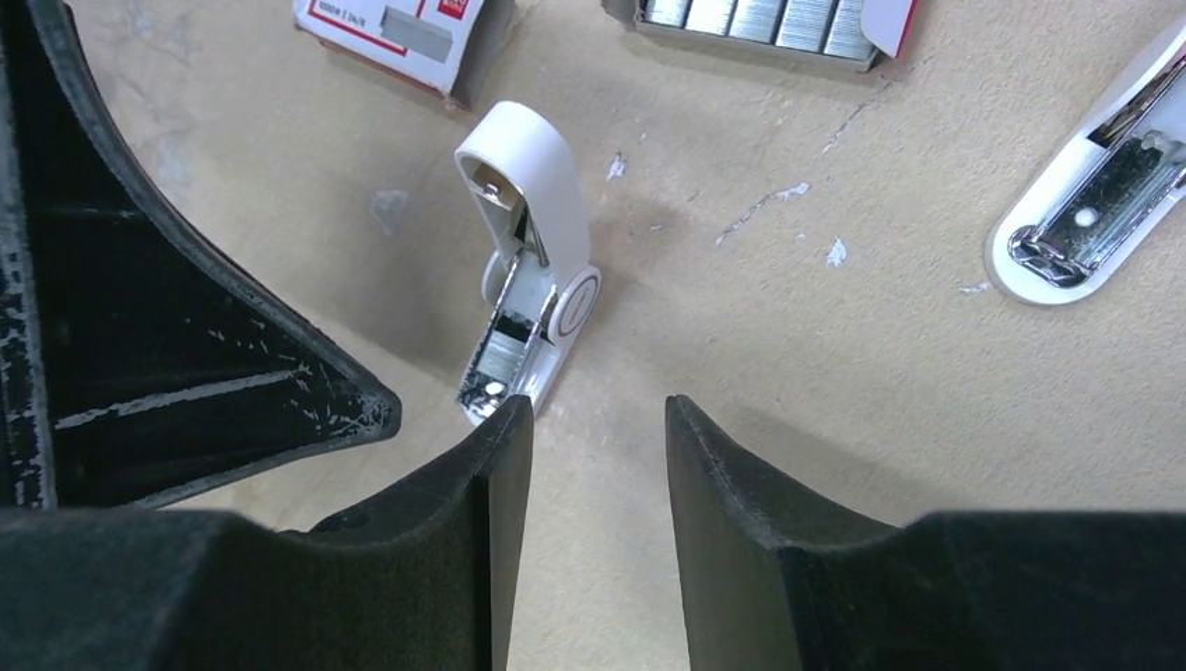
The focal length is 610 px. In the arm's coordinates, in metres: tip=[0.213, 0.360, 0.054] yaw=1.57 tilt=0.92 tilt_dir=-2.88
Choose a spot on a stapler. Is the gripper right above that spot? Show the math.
Stapler: at (1109, 188)
Where the gripper would land: (645, 391)
Offset right in the image ≈ 0.116 m
Offset up in the image ≈ 0.052 m
Image right, in the arm's axes = (cos(yaw), sin(yaw)) = (cos(1.57), sin(1.57)) = (0.001, 1.000)
Image up, in the arm's axes = (-sin(yaw), cos(yaw)) = (-1.000, 0.001)
Move = offset right · image right + offset up · image up = 0.116 · (0.001, 1.000) + 0.052 · (-1.000, 0.001) = (-0.052, 0.116) m
New position = tip + move = (0.213, 0.360) + (-0.052, 0.116) = (0.161, 0.476) m
Length of the move = √((-0.052)² + 0.116²) = 0.127 m
Lined up (within 0.02 m)? 0.127 ≥ 0.02, so no
